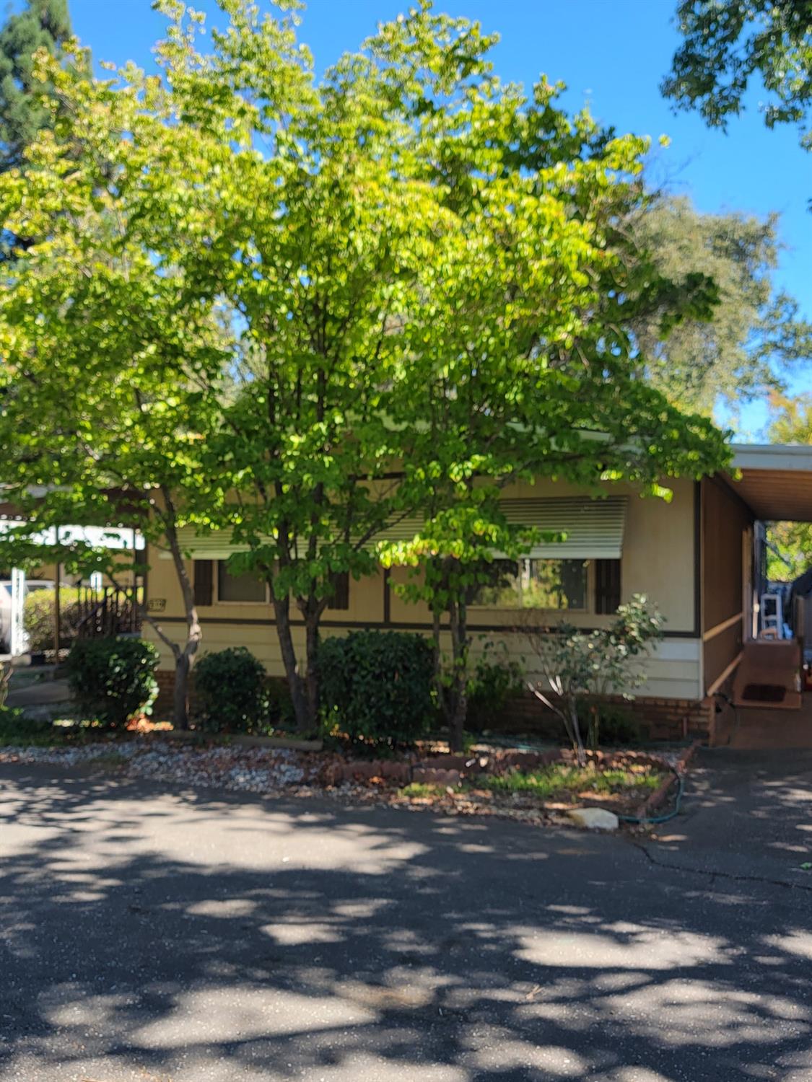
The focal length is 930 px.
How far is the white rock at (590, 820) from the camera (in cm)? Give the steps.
Edge pixels: (567, 815), (618, 823)
True span ≈ 37.1 cm
Apparent span = √((618 - 567)² + (823 - 815)²) = 52 px
Distance = focal length · true span / apparent span = 930 · 37.1 / 52 = 663.5 cm
